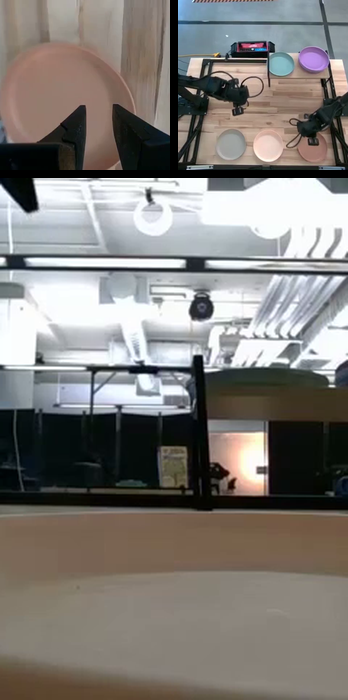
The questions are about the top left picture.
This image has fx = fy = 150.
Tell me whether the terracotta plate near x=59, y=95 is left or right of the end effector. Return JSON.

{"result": "left"}

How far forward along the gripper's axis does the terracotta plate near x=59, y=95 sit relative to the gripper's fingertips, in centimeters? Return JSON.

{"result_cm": 9.6}

